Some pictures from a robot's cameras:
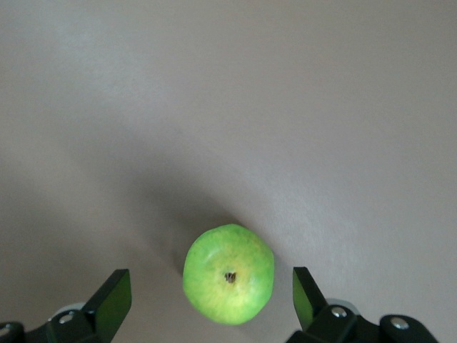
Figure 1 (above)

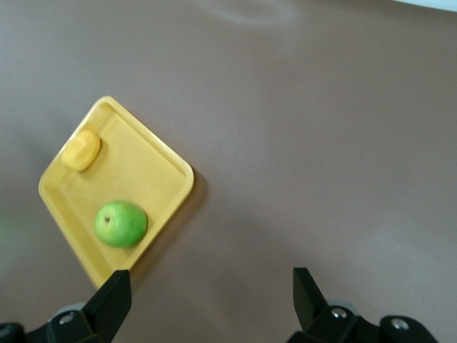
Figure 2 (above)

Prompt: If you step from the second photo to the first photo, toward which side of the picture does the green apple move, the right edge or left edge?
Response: right edge

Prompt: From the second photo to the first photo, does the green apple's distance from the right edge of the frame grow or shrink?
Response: shrink

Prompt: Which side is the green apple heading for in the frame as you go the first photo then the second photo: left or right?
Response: left

